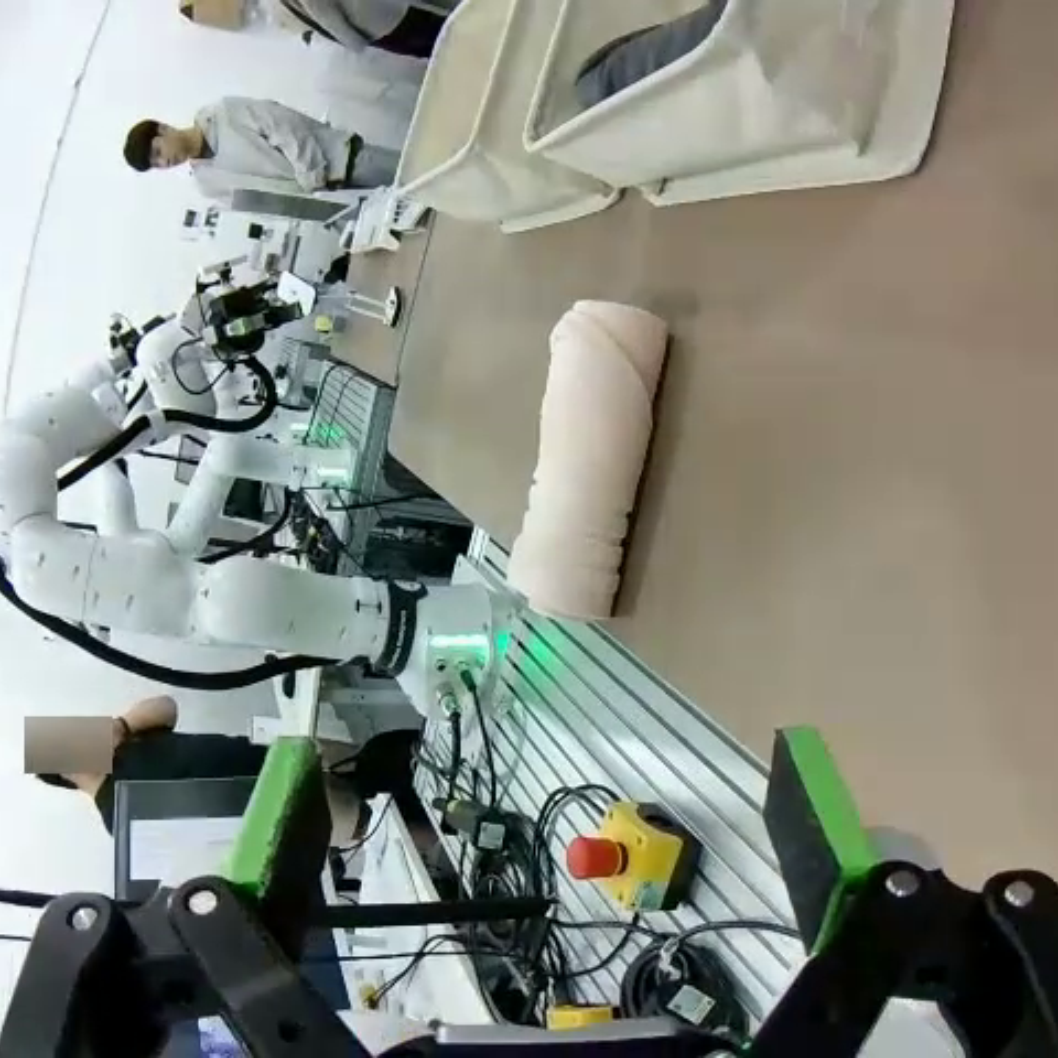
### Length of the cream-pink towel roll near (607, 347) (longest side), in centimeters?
~21.0 cm

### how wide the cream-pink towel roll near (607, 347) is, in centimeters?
~7.0 cm

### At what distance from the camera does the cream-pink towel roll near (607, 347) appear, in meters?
~0.513 m

